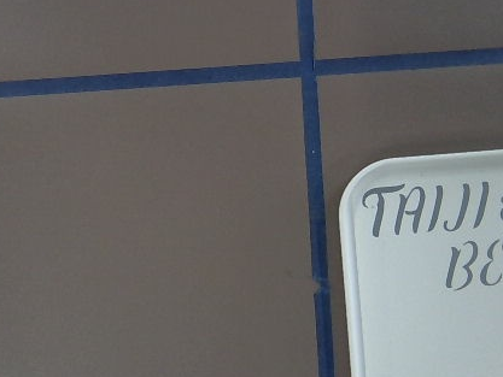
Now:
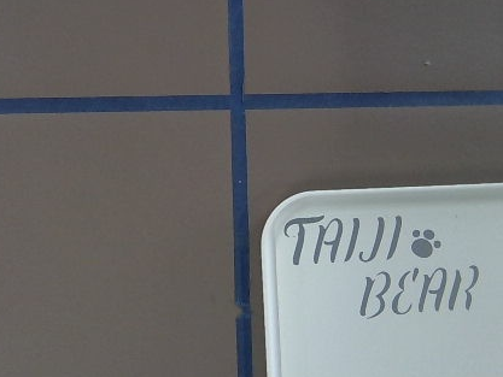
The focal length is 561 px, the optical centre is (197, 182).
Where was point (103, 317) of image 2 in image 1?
[177, 295]
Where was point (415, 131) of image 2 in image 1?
[501, 90]
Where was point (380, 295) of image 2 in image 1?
[467, 266]
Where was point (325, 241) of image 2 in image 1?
[406, 211]
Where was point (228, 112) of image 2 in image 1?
[299, 80]
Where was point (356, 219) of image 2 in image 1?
[439, 187]
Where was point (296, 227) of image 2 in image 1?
[375, 197]
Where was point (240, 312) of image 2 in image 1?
[318, 287]
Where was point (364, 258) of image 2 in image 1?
[449, 227]
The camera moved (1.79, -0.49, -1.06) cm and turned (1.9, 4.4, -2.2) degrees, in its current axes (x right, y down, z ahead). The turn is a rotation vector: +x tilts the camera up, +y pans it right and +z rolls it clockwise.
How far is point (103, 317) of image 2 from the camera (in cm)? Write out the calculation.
Match in image 1: (177, 295)
Lens distortion: small
With the camera's turn undone = (177, 295) rotated by (-1.9, -4.4, 2.2) degrees = (129, 314)
Shift in x = 129 - 103 = 26 px
Pixels from centre = 129 - 197 = -68 px
Depth = (focal length * move right - pixels from centre * move ahead) / shift = (561 * 1.79 - (-68) * (-1.06)) / 26 = (1004.19 - 72.08) / 26 = 932.11 / 26 = 35.9 cm
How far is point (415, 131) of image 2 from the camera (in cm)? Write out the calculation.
Match in image 1: (501, 90)
Lens distortion: small
With the camera's turn undone = (501, 90) rotated by (-1.9, -4.4, 2.2) degrees = (449, 122)
Shift in x = 449 - 415 = 34 px
Pixels from centre = 449 - 197 = 252 px
Depth = (focal length * move right - pixels from centre * move ahead) / shift = (561 * 1.79 - 252 * (-1.06)) / 34 = (1004.19 - (-267.12)) / 34 = 1271.31 / 34 = 37.4 cm
